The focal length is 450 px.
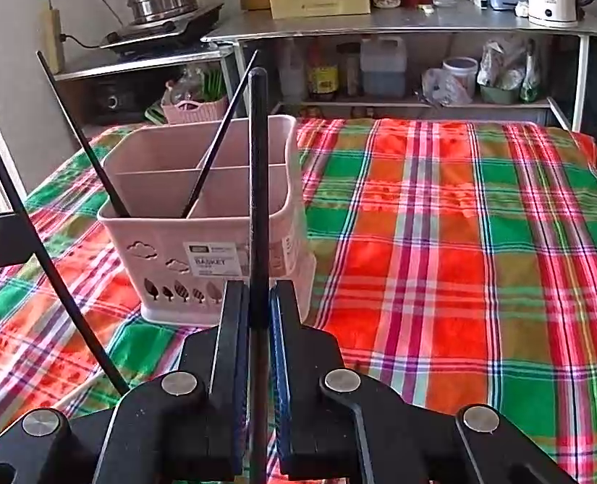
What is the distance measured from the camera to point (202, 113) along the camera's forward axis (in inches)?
51.56

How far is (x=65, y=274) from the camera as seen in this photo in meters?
0.418

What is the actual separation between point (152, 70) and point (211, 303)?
1.305 meters

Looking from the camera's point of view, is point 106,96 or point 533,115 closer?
point 533,115

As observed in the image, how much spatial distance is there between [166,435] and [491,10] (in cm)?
142.5

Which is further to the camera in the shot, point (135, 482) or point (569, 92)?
point (569, 92)

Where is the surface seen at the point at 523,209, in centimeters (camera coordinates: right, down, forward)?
(23.5, -2.7, 42.2)

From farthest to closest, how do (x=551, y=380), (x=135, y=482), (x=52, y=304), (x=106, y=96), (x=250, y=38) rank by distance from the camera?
(x=106, y=96) > (x=250, y=38) > (x=52, y=304) > (x=551, y=380) > (x=135, y=482)

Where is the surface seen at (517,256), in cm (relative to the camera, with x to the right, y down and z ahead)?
(19.8, 1.8, 36.8)

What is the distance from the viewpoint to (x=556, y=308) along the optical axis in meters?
0.314

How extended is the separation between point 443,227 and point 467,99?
1138mm

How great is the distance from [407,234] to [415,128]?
235mm

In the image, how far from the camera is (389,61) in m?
1.384

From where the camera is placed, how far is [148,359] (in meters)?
0.334

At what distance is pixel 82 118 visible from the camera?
1506 millimetres

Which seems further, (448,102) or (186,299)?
(448,102)

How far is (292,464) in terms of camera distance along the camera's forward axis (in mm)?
72

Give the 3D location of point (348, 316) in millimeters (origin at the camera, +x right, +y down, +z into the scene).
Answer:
(40, 59, 348)

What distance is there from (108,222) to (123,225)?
1.2 cm

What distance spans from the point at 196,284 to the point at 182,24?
1.146m

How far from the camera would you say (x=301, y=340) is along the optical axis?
0.096 metres

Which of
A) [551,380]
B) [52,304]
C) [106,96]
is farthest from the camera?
[106,96]

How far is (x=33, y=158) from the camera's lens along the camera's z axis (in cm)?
135.3
